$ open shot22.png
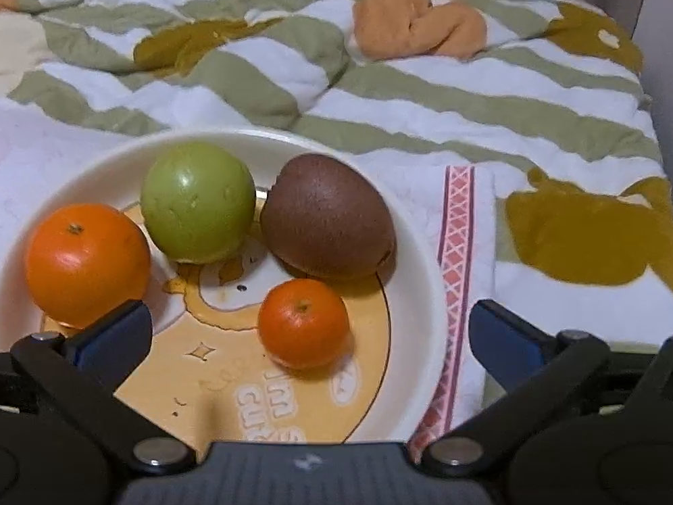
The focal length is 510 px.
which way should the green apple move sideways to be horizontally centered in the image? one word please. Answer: right
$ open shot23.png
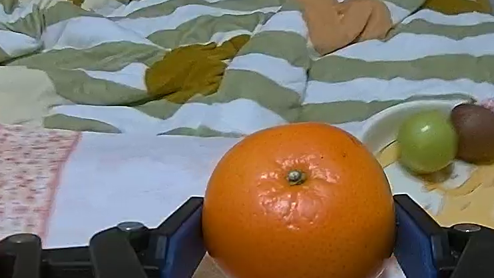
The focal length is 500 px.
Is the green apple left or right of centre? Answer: right
